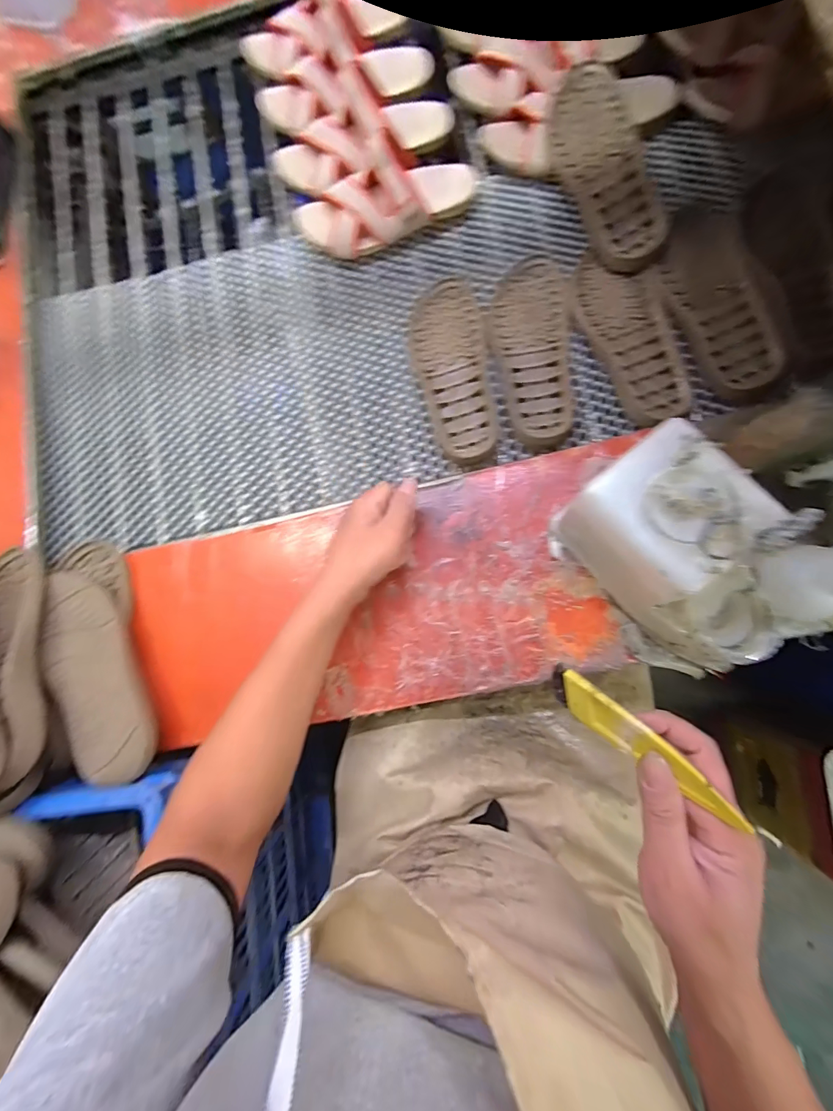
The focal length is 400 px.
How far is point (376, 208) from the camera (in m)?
0.485
